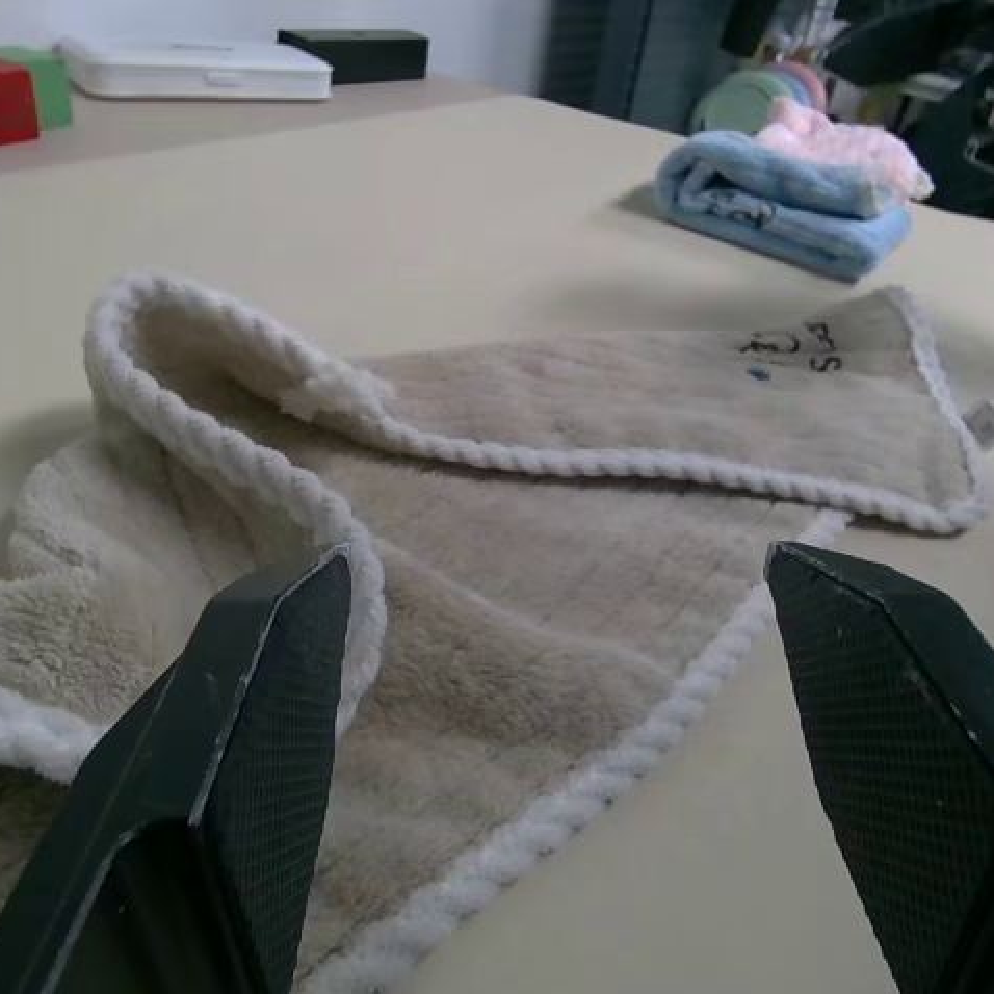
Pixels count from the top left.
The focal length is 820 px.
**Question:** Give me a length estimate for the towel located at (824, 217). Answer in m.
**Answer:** 0.161 m.

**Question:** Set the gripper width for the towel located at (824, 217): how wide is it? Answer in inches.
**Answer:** Just about 2.3 in.

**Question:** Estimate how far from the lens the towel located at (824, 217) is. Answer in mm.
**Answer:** It's roughly 494 mm from the lens.

